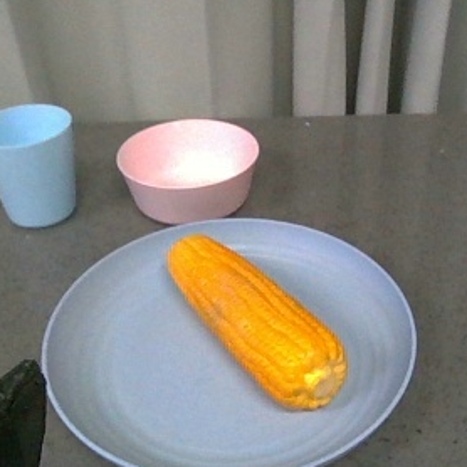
From the image, the width of the corn seen at <254, 318> is estimated at five centimetres.
